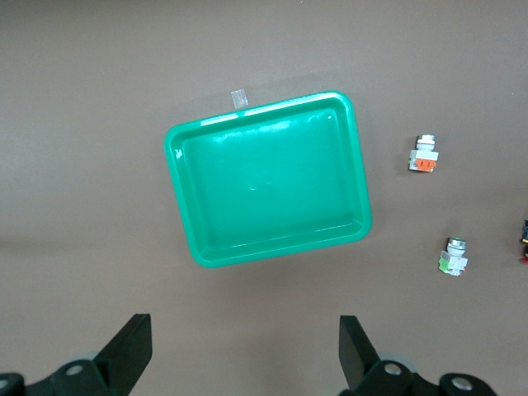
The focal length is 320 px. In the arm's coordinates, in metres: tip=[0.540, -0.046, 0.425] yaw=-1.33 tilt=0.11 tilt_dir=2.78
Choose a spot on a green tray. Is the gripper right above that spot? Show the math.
Green tray: pixel (268, 176)
Going straight down, the gripper lands at: (275, 193)
Error right in the picture ~ -0.013 m
Error up in the picture ~ 0.030 m
Picture right, in the arm's axes = (cos(yaw), sin(yaw)) = (cos(-1.33), sin(-1.33)) = (0.238, -0.971)
Picture up, in the arm's axes = (-sin(yaw), cos(yaw)) = (0.971, 0.238)
Move = error right * picture right + error up * picture up = -0.013 * (0.238, -0.971) + 0.030 * (0.971, 0.238) = (0.026, 0.020) m
Goal = tip + move = (0.540, -0.046) + (0.026, 0.020) = (0.566, -0.026) m
Length of the move = sqrt(0.026**2 + 0.020**2) = 0.033 m
Lined up (within 0.02 m)? 0.033 >= 0.02, so no
